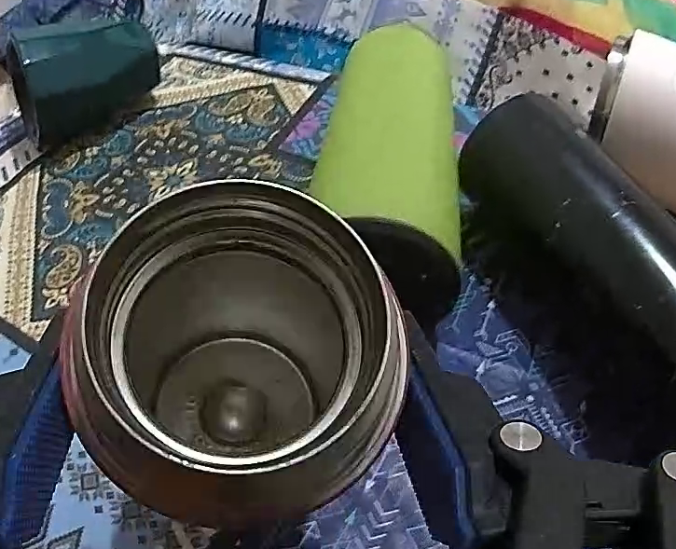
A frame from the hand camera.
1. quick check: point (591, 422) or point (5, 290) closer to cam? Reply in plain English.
Point (591, 422) is nearer the lens.
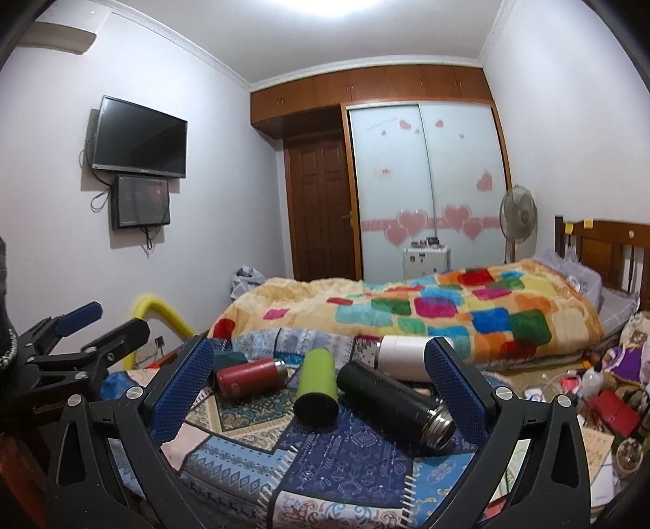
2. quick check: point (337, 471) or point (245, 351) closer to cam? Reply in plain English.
Point (337, 471) is nearer the lens.
